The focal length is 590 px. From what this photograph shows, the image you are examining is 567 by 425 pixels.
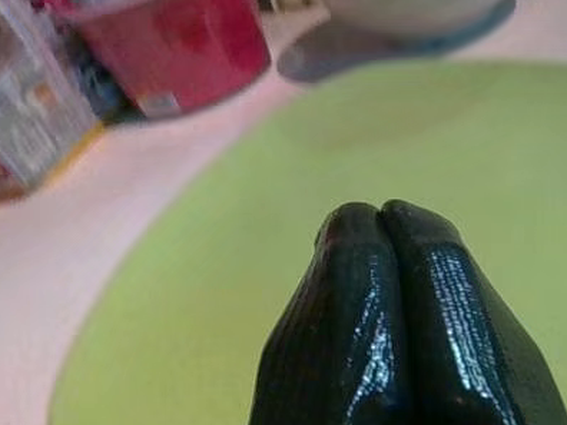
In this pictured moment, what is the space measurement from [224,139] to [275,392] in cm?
28.2

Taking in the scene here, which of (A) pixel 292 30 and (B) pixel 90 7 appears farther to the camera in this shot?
(A) pixel 292 30

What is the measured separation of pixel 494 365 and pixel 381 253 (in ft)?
0.066

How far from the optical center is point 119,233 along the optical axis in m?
0.291

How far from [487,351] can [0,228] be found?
34.2 cm

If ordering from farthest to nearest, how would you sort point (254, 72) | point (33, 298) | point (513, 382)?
point (254, 72) → point (33, 298) → point (513, 382)

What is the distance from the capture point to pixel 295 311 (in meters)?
0.074

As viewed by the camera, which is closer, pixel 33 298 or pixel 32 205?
pixel 33 298

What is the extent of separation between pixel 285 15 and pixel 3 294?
33.8cm

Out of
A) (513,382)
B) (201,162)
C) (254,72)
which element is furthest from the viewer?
(254,72)

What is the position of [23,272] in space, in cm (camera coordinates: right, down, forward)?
(-12.7, 2.9, 29.5)

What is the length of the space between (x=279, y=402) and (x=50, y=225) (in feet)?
0.960

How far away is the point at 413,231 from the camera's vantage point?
0.260 ft

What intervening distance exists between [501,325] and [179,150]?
0.299 m

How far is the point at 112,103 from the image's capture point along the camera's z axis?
426mm

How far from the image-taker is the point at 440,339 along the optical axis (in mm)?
63

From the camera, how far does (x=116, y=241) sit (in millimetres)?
285

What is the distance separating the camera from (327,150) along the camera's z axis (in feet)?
0.884

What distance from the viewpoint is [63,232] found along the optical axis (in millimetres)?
315

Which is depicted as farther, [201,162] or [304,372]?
[201,162]

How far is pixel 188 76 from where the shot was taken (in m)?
0.372

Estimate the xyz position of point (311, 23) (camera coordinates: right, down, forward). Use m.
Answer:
(0.022, -0.154, 0.459)

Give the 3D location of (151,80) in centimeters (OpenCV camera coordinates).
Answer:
(-8.6, -8.6, 37.5)
